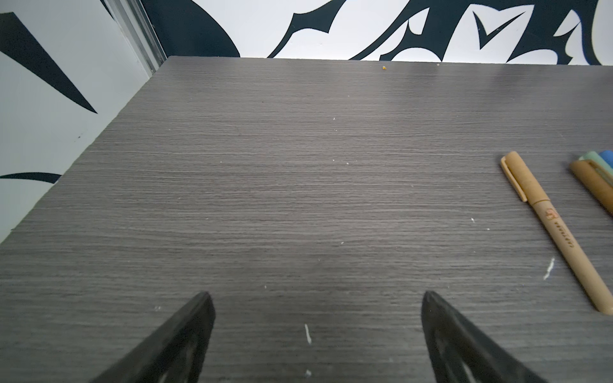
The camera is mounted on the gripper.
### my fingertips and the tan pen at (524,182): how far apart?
Roughly 9.2 inches.

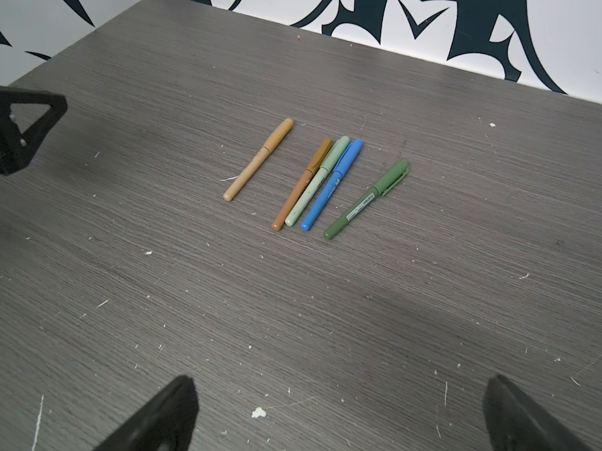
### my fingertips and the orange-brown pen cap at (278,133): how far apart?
Roughly 13.7 inches.

